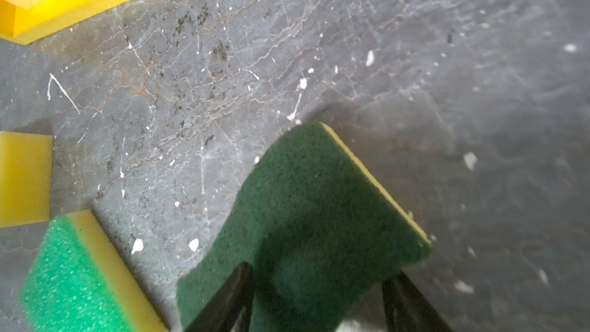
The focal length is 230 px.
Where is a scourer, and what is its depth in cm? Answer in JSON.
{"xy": [324, 236], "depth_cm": 9.2}
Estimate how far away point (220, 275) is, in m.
0.109
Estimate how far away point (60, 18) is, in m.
0.210
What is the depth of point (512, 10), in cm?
9.6
